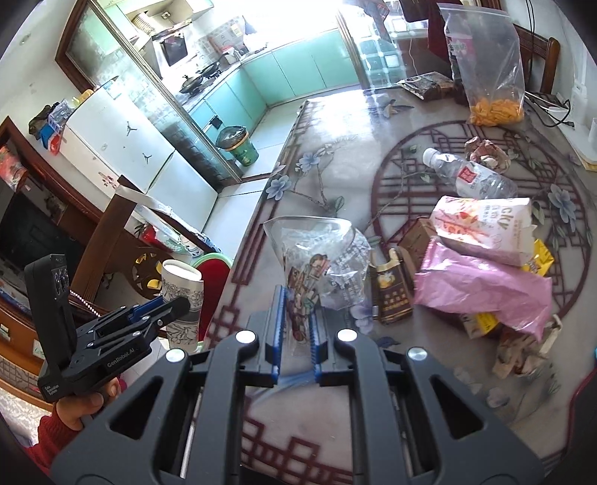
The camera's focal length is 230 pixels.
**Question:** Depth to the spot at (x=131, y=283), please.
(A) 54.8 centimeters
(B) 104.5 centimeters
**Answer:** A

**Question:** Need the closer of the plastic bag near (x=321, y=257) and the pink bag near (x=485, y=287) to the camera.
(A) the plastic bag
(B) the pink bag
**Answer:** A

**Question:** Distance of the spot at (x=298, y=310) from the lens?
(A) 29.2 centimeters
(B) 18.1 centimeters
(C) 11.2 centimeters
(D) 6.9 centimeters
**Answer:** C

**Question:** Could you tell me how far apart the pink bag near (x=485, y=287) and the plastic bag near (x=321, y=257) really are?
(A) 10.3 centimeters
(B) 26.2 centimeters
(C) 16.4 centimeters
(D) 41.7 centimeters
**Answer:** C

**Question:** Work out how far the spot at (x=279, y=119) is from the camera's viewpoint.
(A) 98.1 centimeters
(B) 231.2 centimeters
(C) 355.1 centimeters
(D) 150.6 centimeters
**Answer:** B

